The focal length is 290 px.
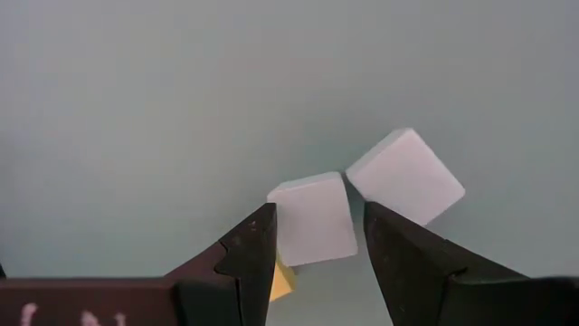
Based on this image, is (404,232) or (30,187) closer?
(404,232)

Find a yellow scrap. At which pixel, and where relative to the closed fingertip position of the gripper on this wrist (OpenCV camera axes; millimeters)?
(282, 282), offset (-14, 31, 16)

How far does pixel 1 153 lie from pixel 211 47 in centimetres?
12.3

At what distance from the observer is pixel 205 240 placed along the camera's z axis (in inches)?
5.72

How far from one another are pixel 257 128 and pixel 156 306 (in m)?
0.107

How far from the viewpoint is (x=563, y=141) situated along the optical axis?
126 mm

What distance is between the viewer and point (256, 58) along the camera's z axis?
13.4cm

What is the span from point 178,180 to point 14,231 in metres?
0.095

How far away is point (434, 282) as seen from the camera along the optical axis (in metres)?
0.062

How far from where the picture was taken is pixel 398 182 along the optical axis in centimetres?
10.9

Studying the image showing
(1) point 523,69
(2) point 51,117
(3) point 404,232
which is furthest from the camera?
(2) point 51,117

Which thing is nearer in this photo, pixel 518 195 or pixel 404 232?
pixel 404 232

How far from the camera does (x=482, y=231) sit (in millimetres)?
133

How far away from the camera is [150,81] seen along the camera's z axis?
0.458 feet

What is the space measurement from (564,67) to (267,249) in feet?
0.475

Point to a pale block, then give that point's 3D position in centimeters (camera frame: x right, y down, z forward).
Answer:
[311,230], at (0.7, 2.4, 11.1)

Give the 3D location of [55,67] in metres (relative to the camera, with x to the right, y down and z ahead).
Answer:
(-0.116, -0.048, 0.142)

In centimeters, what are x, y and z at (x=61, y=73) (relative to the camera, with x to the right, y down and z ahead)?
(-11.4, -4.5, 14.3)

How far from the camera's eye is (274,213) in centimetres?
9.4
